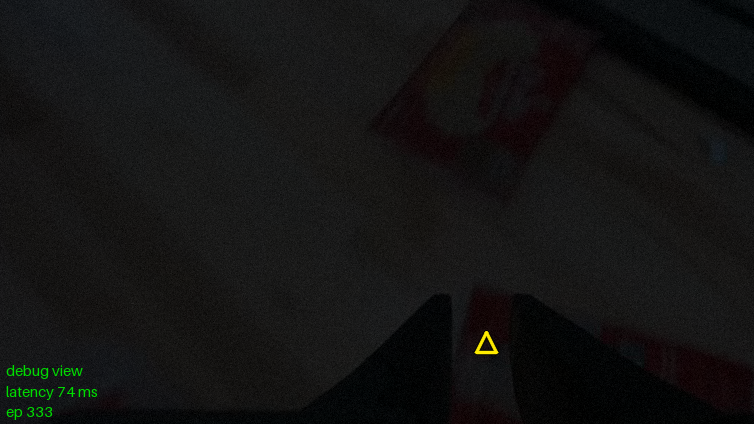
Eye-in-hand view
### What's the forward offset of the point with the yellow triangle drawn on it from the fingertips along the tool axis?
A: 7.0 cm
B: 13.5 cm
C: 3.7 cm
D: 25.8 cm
B

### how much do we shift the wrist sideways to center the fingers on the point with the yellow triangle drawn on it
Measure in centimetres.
right 1.6 cm

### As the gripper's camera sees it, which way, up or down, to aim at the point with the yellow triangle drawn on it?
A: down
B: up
A

